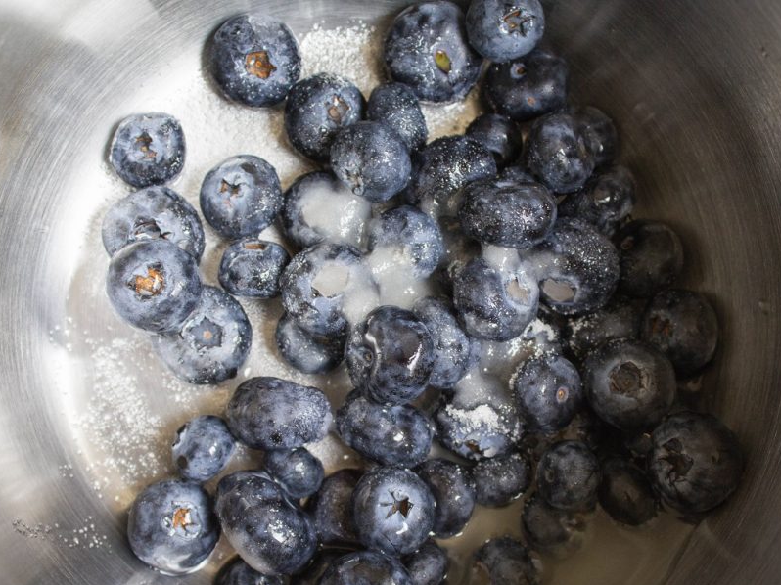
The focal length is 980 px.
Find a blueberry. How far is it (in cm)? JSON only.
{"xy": [695, 462], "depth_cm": 16.1}
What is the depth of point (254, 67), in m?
0.18
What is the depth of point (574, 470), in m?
0.17
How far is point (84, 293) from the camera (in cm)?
18.6
